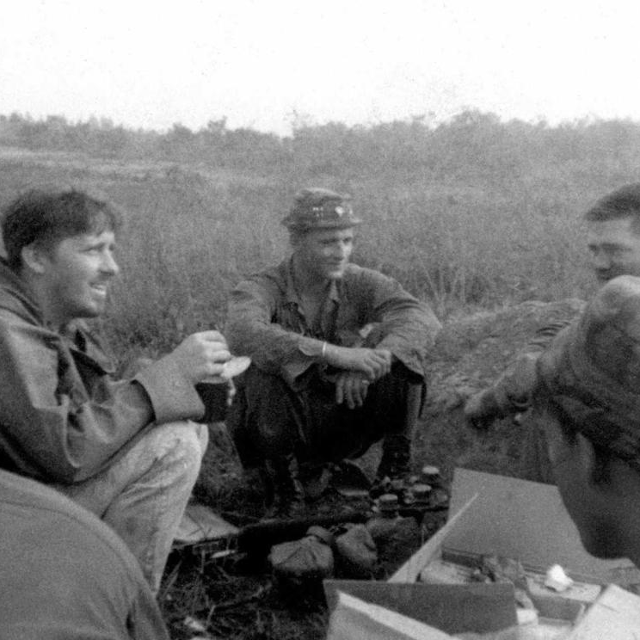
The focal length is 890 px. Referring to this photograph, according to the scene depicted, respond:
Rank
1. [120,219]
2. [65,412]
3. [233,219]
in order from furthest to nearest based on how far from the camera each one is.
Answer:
[233,219] > [120,219] > [65,412]

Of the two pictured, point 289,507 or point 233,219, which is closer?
point 289,507

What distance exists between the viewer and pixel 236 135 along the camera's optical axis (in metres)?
8.66

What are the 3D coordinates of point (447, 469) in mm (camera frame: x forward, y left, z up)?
(4466, -634, -740)

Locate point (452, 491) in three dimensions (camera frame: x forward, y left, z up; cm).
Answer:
(290, -43, -55)

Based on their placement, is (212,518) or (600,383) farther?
(212,518)

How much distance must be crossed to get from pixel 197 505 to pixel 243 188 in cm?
468

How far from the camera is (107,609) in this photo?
1229 millimetres

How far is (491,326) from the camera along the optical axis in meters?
5.40

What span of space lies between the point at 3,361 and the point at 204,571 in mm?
1227

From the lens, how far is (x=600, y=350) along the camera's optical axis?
1180 millimetres

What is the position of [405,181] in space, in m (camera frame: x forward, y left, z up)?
(9.39, -0.90, 1.45)

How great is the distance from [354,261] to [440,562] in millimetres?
4301

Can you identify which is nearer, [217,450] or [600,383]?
[600,383]

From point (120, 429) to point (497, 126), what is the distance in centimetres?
889

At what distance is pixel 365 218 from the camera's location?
308 inches

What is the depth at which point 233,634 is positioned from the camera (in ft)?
9.72

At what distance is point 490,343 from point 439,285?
1595 mm

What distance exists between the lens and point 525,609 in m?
2.63

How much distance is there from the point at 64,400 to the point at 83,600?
1588mm

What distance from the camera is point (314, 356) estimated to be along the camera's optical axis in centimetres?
392

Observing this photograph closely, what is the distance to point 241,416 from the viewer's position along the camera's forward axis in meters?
4.10

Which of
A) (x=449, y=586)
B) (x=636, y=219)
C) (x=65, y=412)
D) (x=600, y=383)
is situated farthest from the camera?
(x=636, y=219)
